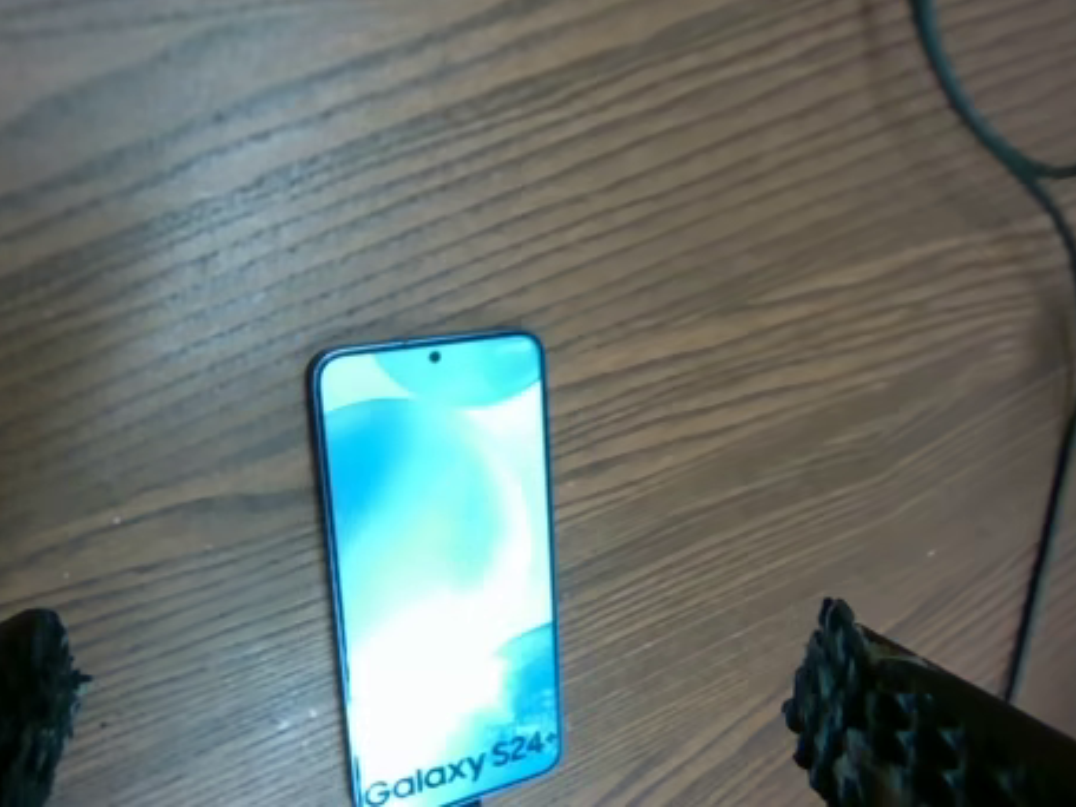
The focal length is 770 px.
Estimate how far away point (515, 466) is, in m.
0.25
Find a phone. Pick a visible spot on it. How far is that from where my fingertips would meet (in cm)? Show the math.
Where the fingertips would meet: at (439, 656), depth ≈ 9.5 cm
Phone: at (432, 440), depth ≈ 23.6 cm
Forward = object depth − fingertip depth = 23.6 − 9.5 = 14.1 cm
Right of the fingertips ≈ -0.4 cm
Down from the fingertips ≈ -1.7 cm
Total distance = √(forward² + right² + down²) = √(14.1² + (-0.4)² + (-1.7)²) = 14.2 cm
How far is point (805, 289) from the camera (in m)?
0.30
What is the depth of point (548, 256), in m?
0.25
